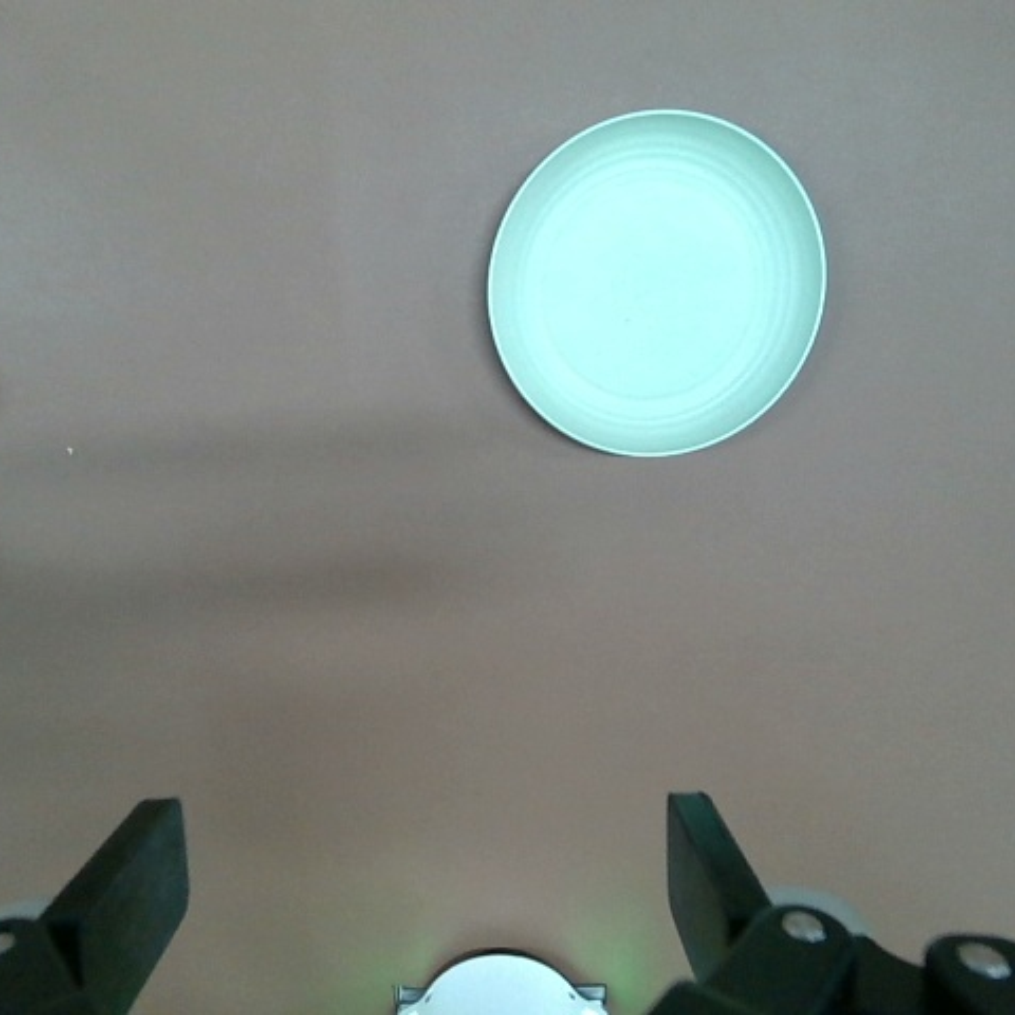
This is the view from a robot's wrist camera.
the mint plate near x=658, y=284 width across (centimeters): 22.4
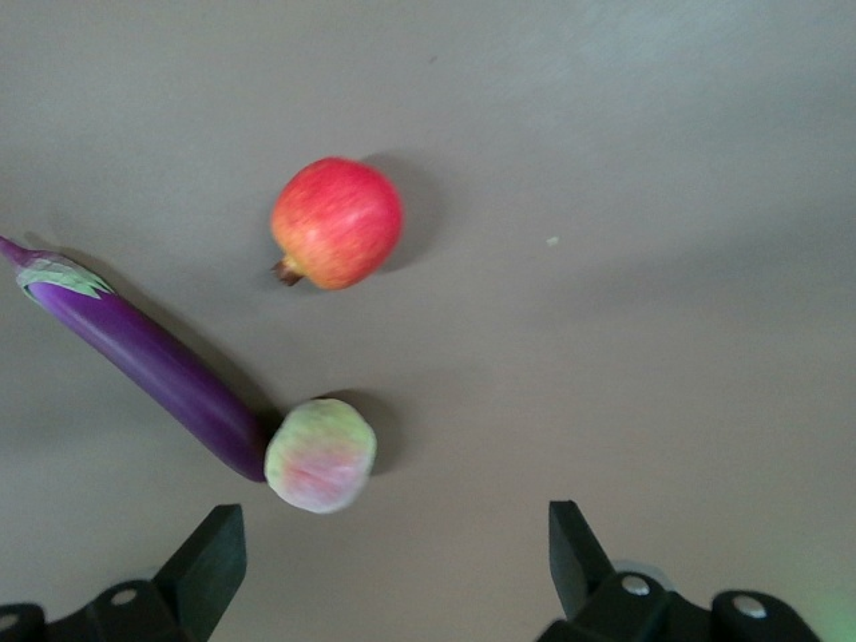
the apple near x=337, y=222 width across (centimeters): 7.5
